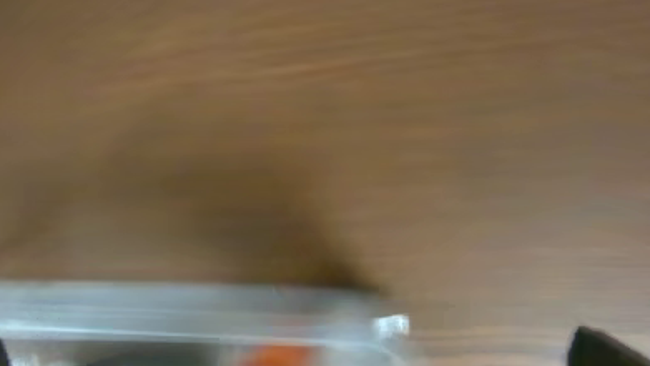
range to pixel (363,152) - 31.0 centimetres
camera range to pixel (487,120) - 30.1 centimetres
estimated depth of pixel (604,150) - 29.7 centimetres
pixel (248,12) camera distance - 30.9 centimetres
